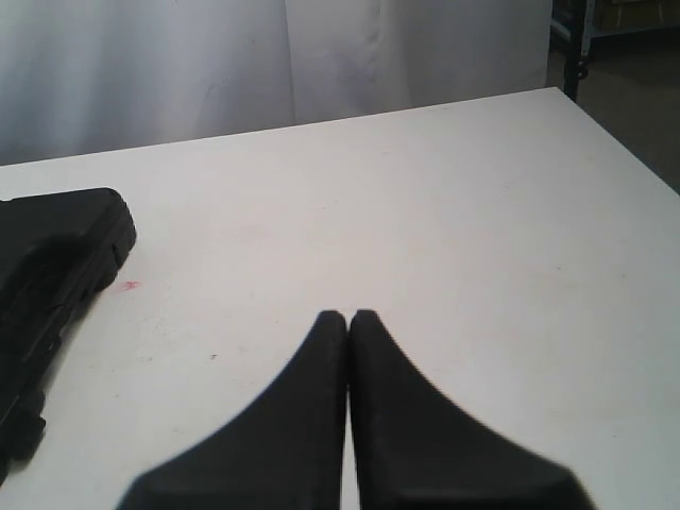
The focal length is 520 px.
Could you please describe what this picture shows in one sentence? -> A dark two-fingered gripper reaches over a mostly bare white table, with a black case-like object at the left edge and a grey panel behind.
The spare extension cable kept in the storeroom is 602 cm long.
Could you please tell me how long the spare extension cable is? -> The spare extension cable is 602 cm long.
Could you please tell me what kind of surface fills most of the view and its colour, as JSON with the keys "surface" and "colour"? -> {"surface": "table", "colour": "white"}
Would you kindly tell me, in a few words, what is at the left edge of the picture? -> A black, case-like object
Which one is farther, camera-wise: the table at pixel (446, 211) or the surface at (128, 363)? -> The table at pixel (446, 211).
